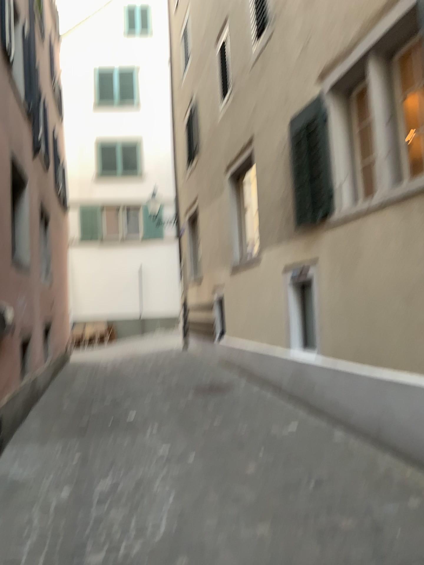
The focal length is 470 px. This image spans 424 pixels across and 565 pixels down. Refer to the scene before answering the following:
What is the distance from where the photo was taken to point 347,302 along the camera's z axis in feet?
16.4

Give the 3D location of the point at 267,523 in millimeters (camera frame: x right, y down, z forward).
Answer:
(350, 1560, 3049)

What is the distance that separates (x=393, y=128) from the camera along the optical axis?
4504 millimetres

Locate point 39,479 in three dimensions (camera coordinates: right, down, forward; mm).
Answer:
(-1446, 1655, 3957)

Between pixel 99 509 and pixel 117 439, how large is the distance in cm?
158

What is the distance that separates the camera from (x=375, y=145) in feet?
15.0

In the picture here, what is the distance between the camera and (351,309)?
4.92 m

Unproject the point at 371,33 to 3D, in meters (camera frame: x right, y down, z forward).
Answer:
(1.44, -2.26, 4.32)

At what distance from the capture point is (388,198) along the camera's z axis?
430cm

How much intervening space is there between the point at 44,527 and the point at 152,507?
0.73 metres

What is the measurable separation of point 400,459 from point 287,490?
3.82ft

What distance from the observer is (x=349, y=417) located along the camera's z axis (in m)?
4.89

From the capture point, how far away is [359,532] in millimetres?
2887

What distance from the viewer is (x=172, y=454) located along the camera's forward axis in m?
4.42

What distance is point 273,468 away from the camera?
395cm
